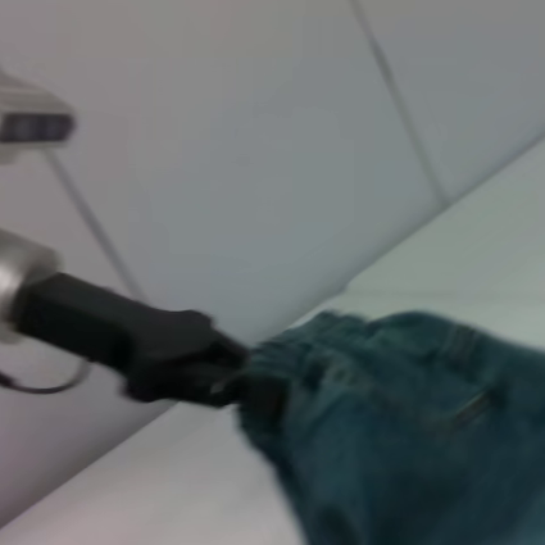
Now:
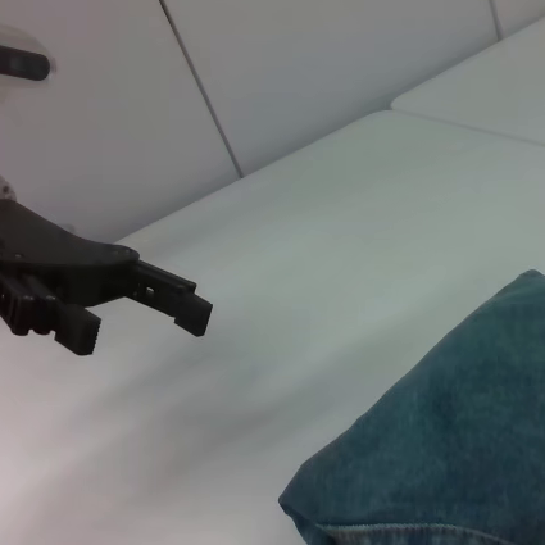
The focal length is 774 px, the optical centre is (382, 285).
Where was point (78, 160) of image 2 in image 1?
[17, 398]
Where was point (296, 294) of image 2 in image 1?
[265, 509]
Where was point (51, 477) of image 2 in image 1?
out of view
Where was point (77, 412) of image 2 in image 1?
out of view
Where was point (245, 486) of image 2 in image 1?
out of view
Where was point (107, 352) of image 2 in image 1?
out of view
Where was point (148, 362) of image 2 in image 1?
out of view
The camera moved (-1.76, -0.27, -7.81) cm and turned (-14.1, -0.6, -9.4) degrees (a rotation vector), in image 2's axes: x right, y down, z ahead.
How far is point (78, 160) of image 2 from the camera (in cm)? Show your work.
In image 1: (17, 398)
Lens distortion: small
Corrected for the turn = (17, 398) rotated by (14.1, 0.6, 9.4) degrees = (28, 147)
Shift in x = 28 − 78 = -50 px
Pixels from centre = 28 − 382 = -354 px
Depth = (focal length × move right − pixels from centre × move ahead) / shift = (774 × (-1.76) − (-354) × (-7.81)) / (-50) = (-1362.24 − 2764.74) / (-50) = -4126.98 / (-50) = 82.5 cm
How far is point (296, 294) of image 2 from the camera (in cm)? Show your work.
In image 1: (265, 509)
Lens distortion: small
Corrected for the turn = (265, 509) rotated by (14.1, 0.6, 9.4) degrees = (259, 293)
Shift in x = 259 − 296 = -37 px
Pixels from centre = 259 − 382 = -123 px
Depth = (focal length × move right − pixels from centre × move ahead) / shift = (774 × (-1.76) − (-123) × (-7.81)) / (-37) = (-1362.24 − 960.63) / (-37) = -2322.87 / (-37) = 62.8 cm
